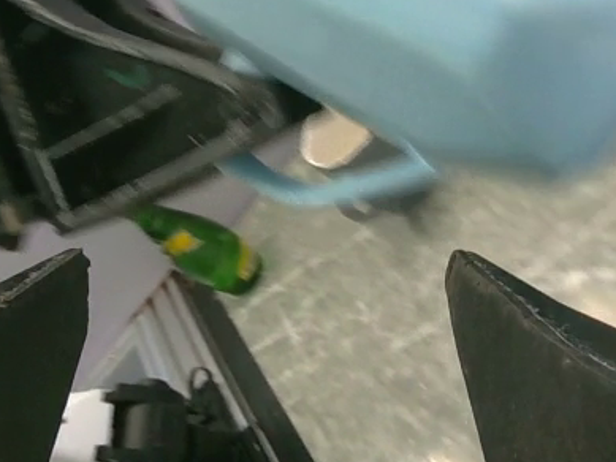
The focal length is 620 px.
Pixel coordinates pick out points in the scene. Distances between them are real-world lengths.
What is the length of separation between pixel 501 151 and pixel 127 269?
2.398 feet

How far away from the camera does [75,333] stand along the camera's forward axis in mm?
138

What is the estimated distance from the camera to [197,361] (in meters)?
0.721

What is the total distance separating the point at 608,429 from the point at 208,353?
0.666m

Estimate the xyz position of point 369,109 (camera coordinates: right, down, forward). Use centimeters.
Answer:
(1.4, -2.9, 14.5)

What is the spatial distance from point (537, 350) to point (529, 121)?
1.96 inches

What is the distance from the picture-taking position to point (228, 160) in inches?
7.27

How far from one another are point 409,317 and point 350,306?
7.1 cm

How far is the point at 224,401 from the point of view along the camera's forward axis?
0.665m

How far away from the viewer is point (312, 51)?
0.140 m

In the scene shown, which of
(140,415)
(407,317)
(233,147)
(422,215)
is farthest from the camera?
(422,215)

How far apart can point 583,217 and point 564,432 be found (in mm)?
454

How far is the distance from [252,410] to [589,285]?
342 mm

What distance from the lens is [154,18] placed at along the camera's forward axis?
0.210 m

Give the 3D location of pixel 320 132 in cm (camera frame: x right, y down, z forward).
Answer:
(1.2, -9.5, 59.2)

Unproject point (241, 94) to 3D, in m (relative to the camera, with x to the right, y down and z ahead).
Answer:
(-0.019, -0.039, 0.174)

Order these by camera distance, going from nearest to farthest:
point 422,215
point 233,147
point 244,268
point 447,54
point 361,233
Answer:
point 447,54 < point 233,147 < point 422,215 < point 361,233 < point 244,268

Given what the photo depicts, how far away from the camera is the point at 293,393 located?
611 mm

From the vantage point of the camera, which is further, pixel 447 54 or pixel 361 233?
pixel 361 233

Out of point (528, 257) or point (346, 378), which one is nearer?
point (528, 257)

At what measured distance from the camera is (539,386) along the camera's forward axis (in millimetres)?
96

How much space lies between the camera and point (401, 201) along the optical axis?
0.632 m

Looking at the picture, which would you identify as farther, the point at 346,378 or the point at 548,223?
the point at 346,378
